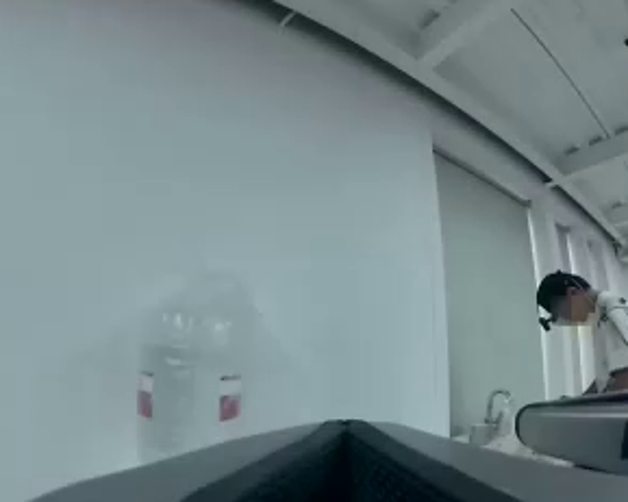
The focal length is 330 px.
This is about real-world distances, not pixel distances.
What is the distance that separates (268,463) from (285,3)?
5.502 feet

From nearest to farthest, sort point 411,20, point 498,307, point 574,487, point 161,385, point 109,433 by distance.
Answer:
point 574,487
point 161,385
point 109,433
point 411,20
point 498,307

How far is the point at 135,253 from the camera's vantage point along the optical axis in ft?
2.850

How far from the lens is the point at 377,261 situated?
4.266ft

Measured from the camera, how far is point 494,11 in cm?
120.6

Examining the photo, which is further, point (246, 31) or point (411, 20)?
point (411, 20)

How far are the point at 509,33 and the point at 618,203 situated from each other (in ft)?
10.748

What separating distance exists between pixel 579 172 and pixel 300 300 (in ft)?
9.214

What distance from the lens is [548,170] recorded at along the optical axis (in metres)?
2.382

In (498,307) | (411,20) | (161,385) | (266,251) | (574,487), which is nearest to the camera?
(574,487)

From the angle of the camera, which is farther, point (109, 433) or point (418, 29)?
point (418, 29)

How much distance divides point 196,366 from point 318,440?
635 millimetres

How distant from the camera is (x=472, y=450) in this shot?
77mm

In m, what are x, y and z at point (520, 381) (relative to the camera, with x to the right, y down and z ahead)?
(1.428, 0.910, 1.921)

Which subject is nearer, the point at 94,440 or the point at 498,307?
the point at 94,440

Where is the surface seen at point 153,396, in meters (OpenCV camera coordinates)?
(-0.342, 0.302, 0.621)

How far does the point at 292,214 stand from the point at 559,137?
249.7 cm

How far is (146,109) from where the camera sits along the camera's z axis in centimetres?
97.1

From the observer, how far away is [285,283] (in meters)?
1.075

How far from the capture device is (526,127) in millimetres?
2175

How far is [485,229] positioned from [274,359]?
5.946 feet

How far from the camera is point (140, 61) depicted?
0.991 metres

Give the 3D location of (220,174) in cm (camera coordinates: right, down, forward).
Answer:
(-30.7, -25.0, 105.2)
